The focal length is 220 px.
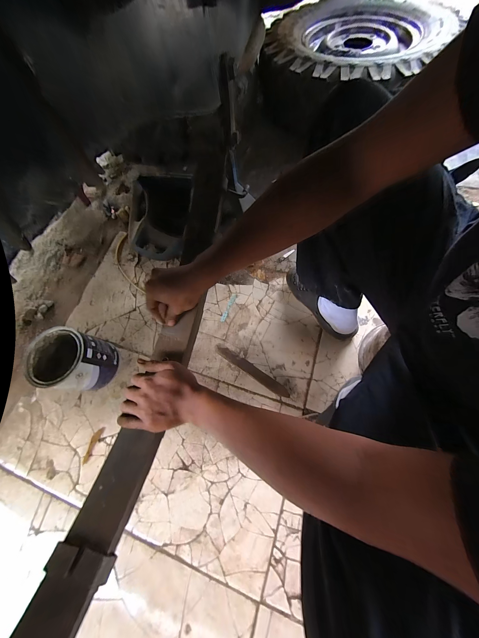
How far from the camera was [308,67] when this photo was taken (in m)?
0.74

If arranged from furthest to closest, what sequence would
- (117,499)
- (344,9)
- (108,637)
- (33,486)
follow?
(344,9) → (33,486) → (108,637) → (117,499)

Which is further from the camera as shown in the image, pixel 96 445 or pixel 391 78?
pixel 391 78

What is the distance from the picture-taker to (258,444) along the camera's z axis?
9.77 inches

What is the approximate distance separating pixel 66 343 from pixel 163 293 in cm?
44.7

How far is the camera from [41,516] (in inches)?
20.84

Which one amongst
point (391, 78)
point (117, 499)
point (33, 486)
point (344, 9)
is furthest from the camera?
point (344, 9)

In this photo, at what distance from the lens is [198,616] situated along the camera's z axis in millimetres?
455

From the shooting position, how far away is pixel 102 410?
0.61 m

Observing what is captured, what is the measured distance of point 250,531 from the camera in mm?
506

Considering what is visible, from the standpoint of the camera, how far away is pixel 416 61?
0.68 m

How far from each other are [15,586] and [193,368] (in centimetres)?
56.1

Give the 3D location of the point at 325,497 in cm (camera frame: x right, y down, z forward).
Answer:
(7.4, 15.3, 18.8)

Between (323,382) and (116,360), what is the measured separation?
0.59m

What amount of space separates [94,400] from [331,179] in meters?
0.74

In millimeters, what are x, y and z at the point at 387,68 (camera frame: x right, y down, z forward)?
(454, -771, 677)

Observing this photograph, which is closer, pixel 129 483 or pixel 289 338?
pixel 129 483

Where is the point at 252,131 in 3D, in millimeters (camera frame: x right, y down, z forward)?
(49, -723, 848)

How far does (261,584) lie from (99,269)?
3.142 ft

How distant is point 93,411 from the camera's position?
2.011 feet

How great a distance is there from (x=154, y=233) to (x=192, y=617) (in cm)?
96.0

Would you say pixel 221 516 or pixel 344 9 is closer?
pixel 221 516

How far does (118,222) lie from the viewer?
0.81 meters
